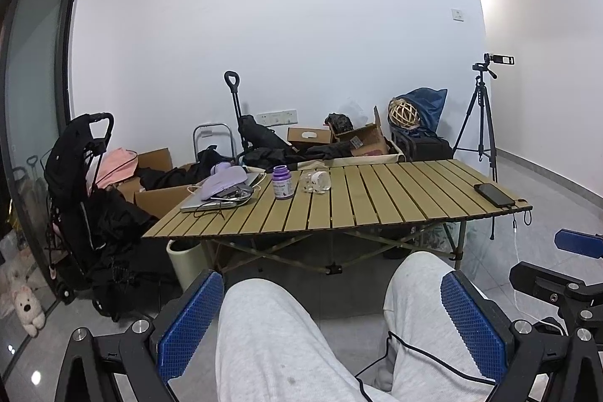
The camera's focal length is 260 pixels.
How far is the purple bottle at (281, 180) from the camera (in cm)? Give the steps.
True size ≈ 10.0 cm
Edges: (280, 165), (283, 198)
Size in pixels = √((283 - 280)² + (198 - 165)²) = 33 px
Depth = focal length · true size / size in pixels = 260 · 10.0 / 33 = 78.8 cm
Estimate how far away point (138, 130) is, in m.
1.423
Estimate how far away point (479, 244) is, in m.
1.168
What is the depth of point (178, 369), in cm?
6.3
